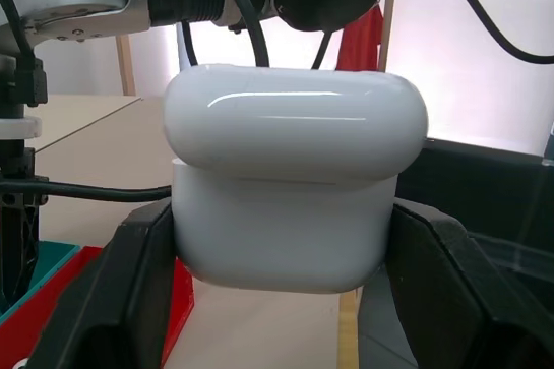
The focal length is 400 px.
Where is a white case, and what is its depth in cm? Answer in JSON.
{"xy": [293, 174], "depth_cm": 7.7}
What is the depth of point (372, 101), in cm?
7.0
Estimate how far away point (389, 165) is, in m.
0.074
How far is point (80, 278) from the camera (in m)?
0.067
